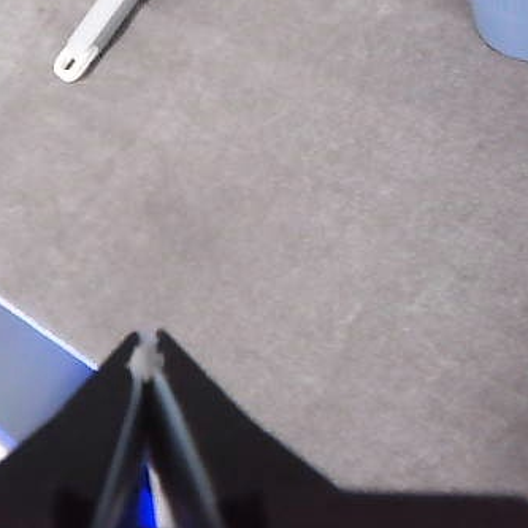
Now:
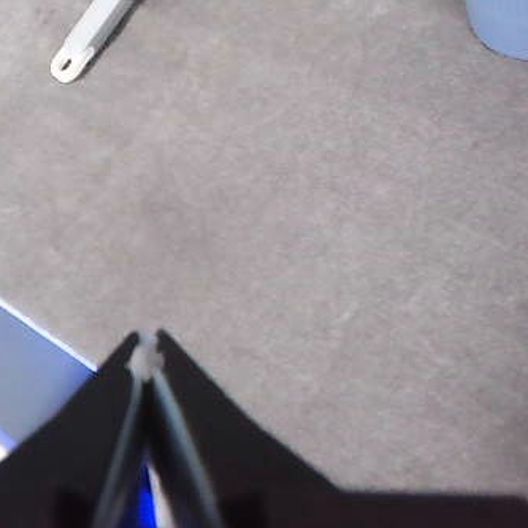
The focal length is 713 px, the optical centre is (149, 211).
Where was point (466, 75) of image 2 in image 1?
[471, 76]
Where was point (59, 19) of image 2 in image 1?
[62, 19]
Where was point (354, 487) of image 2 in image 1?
[356, 488]
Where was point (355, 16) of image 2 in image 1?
[360, 17]
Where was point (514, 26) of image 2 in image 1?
[520, 27]
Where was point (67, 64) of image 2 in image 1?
[70, 63]
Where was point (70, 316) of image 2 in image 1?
[73, 316]
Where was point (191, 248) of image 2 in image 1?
[194, 248]
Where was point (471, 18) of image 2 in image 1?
[476, 19]
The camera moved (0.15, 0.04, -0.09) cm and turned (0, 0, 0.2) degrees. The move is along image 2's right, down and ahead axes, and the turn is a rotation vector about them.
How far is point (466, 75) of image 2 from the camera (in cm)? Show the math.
Match in image 1: (471, 76)
Lens distortion: small
With the camera's turn undone = (471, 76) rotated by (0, 0, -0.2) degrees = (471, 75)
Disparity in x = 471 - 466 = 5 px, too small to triangulate
Depth by eye: about 31.9 cm
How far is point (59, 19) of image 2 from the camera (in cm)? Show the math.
Match in image 1: (62, 19)
Lens distortion: small
With the camera's turn undone = (62, 19) rotated by (0, 0, -0.2) degrees = (61, 19)
Disparity in x = 61 - 59 = 2 px, too small to triangulate
Depth by eye: about 41.5 cm
